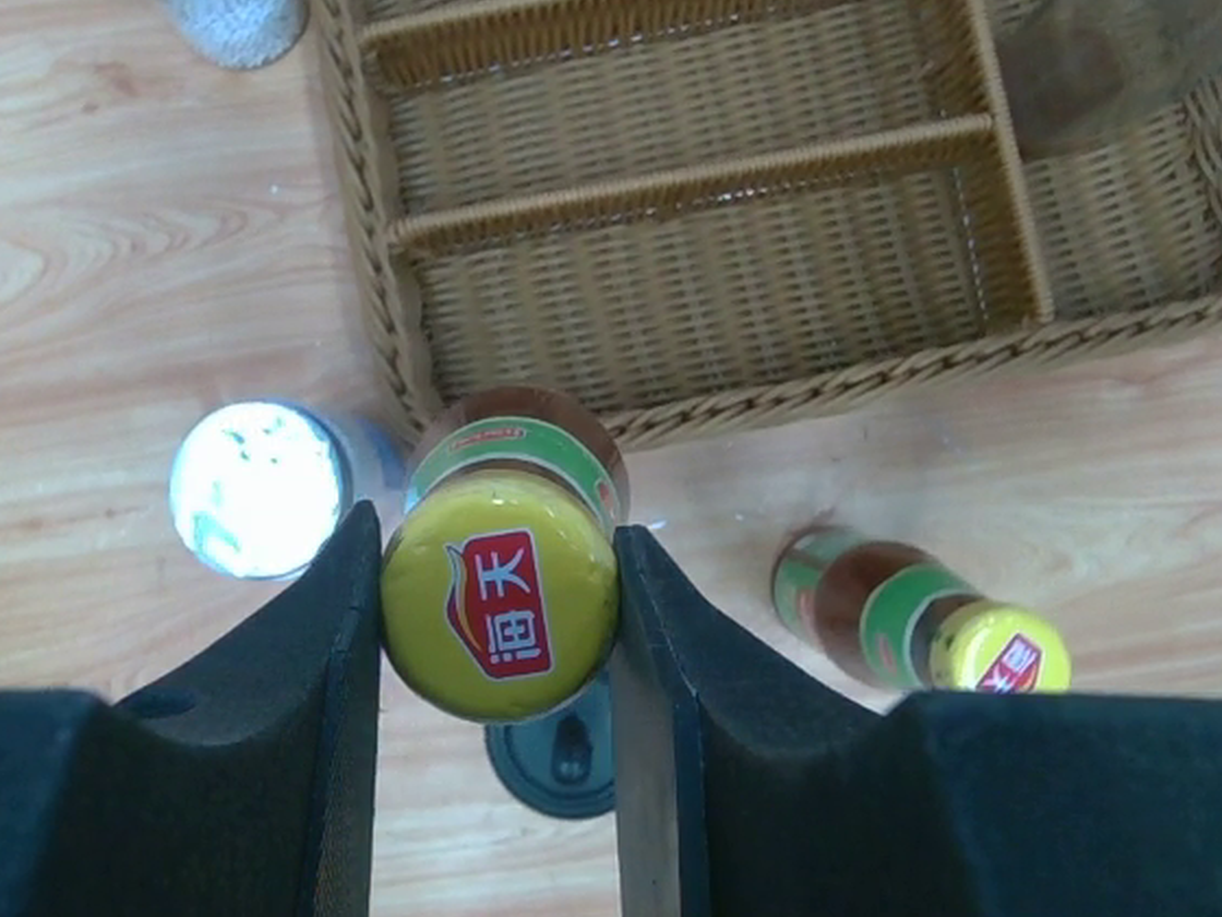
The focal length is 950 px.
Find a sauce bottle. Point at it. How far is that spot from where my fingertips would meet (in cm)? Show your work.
Where the fingertips would meet: at (524, 533), depth ≈ 14.9 cm
Sauce bottle: at (876, 601), depth ≈ 30.2 cm
Ahead = object depth - fingertip depth = 30.2 - 14.9 = 15.3 cm
Right of the fingertips ≈ 11.2 cm
Down from the fingertips ≈ 4.1 cm
Total distance = sqrt(ahead^2 + right^2 + down^2) = sqrt(15.3^2 + 11.2^2 + 4.1^2) = 19.4 cm
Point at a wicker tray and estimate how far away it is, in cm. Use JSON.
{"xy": [701, 219], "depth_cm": 43.7}
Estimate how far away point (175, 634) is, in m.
0.445
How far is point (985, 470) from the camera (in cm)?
43.2
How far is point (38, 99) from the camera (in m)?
0.464
